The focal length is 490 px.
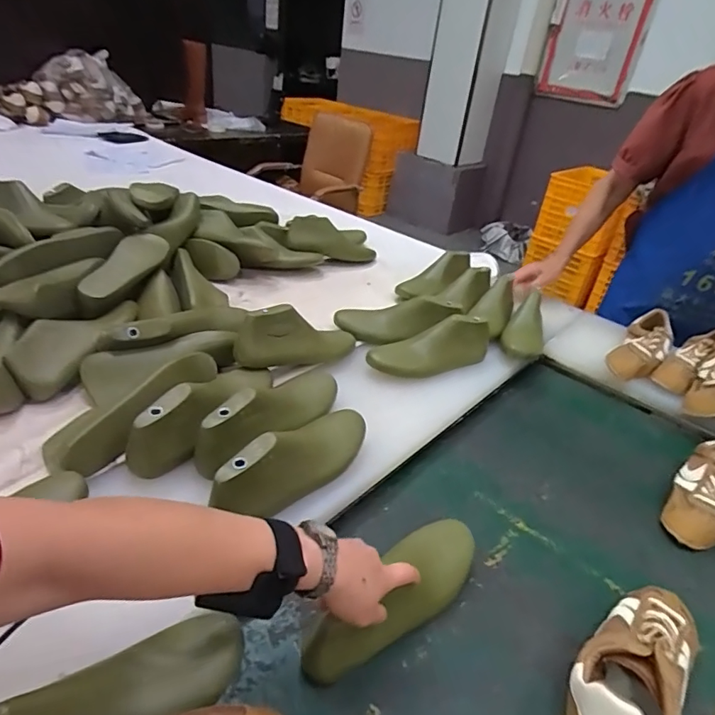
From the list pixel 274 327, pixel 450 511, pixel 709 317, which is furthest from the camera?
pixel 709 317

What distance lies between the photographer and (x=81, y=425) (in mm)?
629

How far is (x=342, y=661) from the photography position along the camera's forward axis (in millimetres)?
471

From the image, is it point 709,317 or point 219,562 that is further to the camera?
point 709,317

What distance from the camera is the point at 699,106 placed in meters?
1.000

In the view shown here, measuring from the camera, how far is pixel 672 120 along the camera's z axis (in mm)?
1027

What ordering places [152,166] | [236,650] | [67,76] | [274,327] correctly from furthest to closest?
[67,76] > [152,166] > [274,327] > [236,650]

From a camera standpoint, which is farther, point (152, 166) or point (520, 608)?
point (152, 166)

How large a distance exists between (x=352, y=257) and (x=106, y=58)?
173.5 centimetres

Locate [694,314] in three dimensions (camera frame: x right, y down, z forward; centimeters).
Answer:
(76.2, -9.7, 111.7)

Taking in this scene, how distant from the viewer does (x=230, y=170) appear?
6.073ft

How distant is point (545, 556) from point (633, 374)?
47.5 cm

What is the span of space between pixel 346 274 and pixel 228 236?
0.291 meters

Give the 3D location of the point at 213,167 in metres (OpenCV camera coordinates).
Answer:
(-0.544, -0.718, 1.861)

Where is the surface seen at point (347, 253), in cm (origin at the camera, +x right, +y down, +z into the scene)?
(-2.6, -26.4, 125.5)

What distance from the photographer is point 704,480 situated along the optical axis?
0.736 meters

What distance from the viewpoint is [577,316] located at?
1166 mm

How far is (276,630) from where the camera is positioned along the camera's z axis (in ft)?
1.703

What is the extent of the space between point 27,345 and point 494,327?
0.807m

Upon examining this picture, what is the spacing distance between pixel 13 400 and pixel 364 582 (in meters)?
0.543

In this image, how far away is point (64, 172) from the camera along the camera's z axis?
1858mm

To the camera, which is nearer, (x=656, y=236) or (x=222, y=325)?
(x=222, y=325)

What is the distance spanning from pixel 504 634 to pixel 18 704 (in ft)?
1.481
